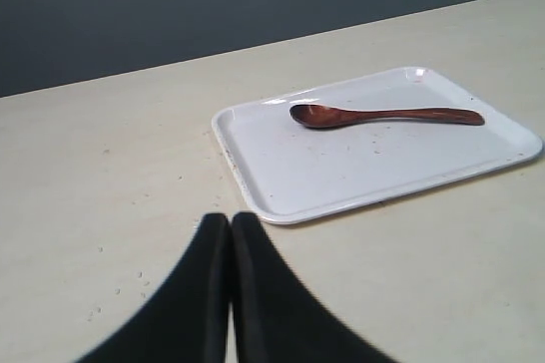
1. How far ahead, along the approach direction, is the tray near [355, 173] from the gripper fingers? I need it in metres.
0.29 metres
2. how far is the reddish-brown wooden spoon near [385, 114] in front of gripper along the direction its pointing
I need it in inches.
15 inches
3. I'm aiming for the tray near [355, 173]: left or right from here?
right
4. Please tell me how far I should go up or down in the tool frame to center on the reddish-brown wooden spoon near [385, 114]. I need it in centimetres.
down: 10 centimetres
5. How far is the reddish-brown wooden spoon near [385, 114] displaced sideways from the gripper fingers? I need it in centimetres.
right: 17 centimetres
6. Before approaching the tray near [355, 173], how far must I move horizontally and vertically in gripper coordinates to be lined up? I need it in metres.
right: 0.12 metres; down: 0.13 metres
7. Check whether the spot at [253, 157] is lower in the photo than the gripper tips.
no
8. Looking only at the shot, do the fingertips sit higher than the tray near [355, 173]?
no
